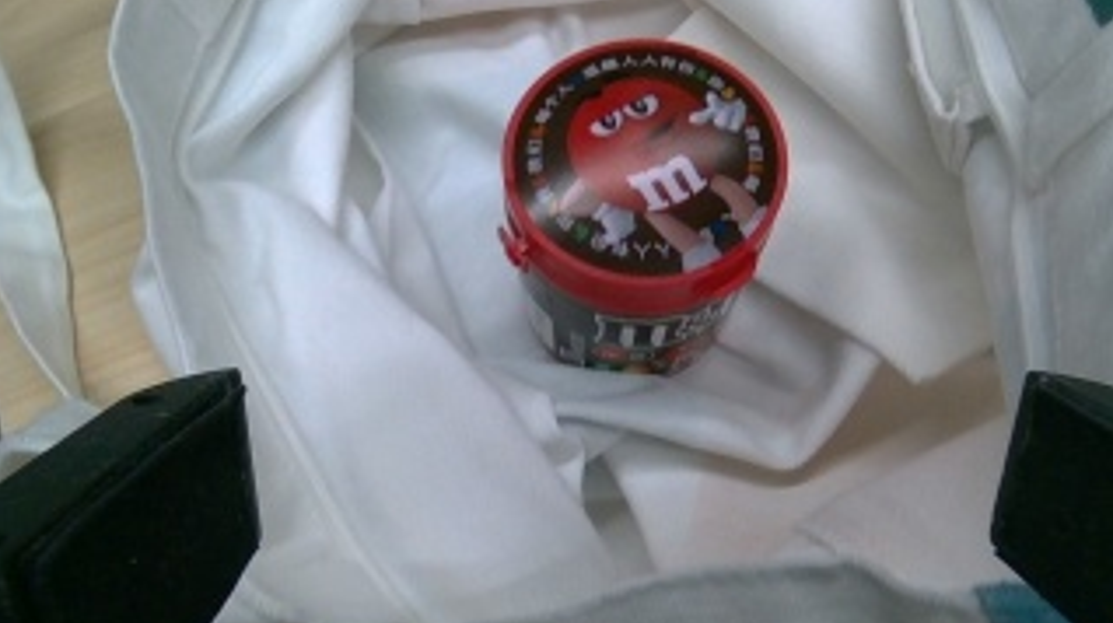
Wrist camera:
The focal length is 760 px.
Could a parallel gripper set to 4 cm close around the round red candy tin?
no
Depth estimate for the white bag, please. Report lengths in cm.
around 16.6 cm
